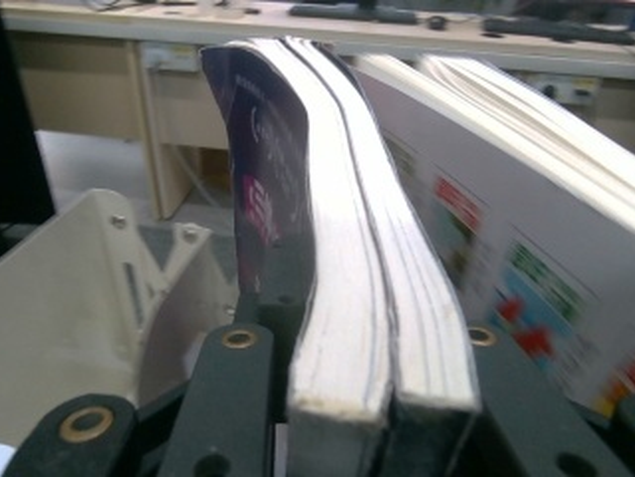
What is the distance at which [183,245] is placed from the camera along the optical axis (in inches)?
10.22

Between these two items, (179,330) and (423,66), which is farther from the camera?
(179,330)

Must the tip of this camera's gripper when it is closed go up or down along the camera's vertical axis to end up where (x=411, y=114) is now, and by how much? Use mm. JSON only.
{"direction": "up", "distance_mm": 45}

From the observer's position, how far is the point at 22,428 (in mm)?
213

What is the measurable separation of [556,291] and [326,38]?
1336 mm

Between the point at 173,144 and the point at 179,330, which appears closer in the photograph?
the point at 179,330

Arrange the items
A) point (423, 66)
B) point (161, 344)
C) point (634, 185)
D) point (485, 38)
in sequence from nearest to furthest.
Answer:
1. point (634, 185)
2. point (423, 66)
3. point (161, 344)
4. point (485, 38)

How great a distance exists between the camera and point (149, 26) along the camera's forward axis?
4.192 feet

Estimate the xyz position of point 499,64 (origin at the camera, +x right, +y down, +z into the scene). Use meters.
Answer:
(0.523, -0.502, 1.271)

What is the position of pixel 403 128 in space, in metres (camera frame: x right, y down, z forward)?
(0.028, -0.036, 0.143)

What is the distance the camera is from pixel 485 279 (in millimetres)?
115

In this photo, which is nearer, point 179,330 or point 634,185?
point 634,185

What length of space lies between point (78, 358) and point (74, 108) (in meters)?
1.48

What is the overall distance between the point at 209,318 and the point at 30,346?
0.324 ft

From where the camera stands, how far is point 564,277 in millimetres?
88

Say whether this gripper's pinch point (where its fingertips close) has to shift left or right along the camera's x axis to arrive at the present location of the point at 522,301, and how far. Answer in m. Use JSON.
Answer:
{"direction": "right", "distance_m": 0.045}

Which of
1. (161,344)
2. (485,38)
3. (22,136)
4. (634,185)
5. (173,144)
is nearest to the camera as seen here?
(634,185)

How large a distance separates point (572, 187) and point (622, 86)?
59.31 inches

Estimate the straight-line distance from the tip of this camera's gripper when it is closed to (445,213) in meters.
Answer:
0.04

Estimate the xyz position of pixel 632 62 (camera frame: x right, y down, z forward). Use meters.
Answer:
(0.868, -0.486, 1.236)

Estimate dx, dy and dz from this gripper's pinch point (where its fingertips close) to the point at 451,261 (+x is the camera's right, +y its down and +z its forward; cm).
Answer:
(3.7, 0.0, 1.6)

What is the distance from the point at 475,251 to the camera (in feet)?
0.39

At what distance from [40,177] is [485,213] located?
1.42 meters

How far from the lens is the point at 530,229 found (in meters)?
0.10

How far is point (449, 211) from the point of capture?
12.6 centimetres

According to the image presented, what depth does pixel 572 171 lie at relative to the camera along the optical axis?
0.09 meters

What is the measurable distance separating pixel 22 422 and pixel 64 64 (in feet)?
4.89
